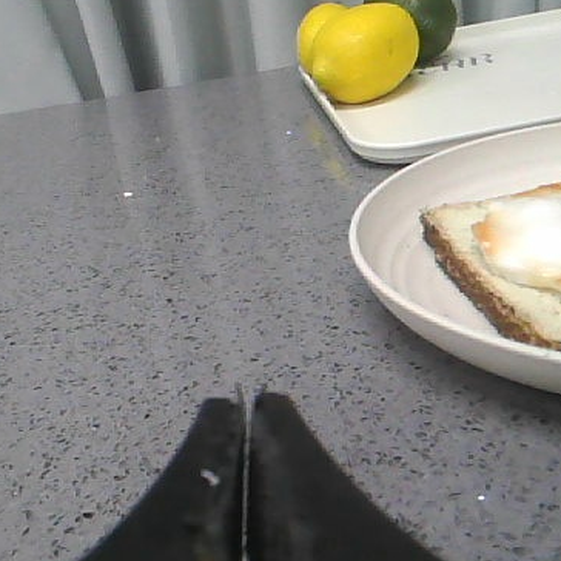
For the lemon at column 364, row 50, the width is 78 millimeters.
The depth of the plate at column 524, row 157 is 346 millimeters.
The distance separating the lemon at column 364, row 50 and the plate at column 524, row 157 is roughly 180 millimeters.
